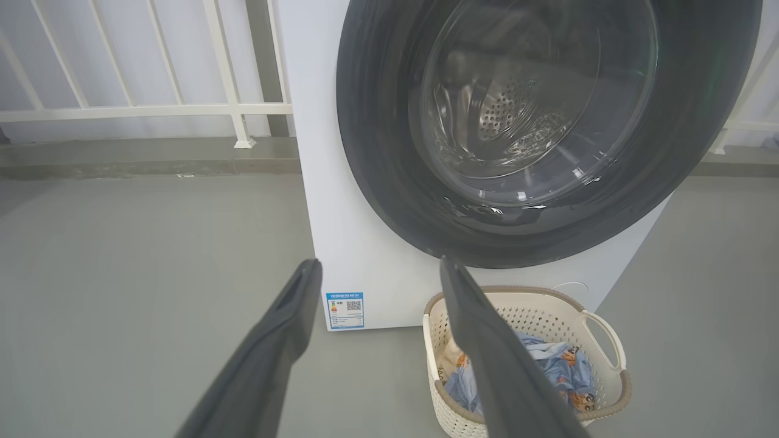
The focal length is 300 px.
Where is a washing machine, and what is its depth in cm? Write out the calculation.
Position in the image: (509, 122)
Opposite edges: (301, 165), (695, 165)
Size in pixels = 695 - 301 = 394 px
Actual size ~ 51.6 cm
Depth = focal length * actual size / size in pixels = 300 * 51.6 / 394 = 39.3 cm
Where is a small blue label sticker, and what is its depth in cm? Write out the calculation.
Position in the image: (344, 303)
Opposite edges: (329, 311), (363, 310)
Size in pixels = sqrt((363 - 329)**2 + (311 - 310)**2) = 34 px
Actual size ~ 6.1 cm
Depth = focal length * actual size / size in pixels = 300 * 6.1 / 34 = 53.8 cm
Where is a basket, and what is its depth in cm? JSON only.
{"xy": [539, 312], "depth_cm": 55.2}
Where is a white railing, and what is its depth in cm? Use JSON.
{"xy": [234, 108], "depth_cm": 95.4}
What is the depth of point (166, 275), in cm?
70.1
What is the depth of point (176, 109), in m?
0.935
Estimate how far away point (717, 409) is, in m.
0.485
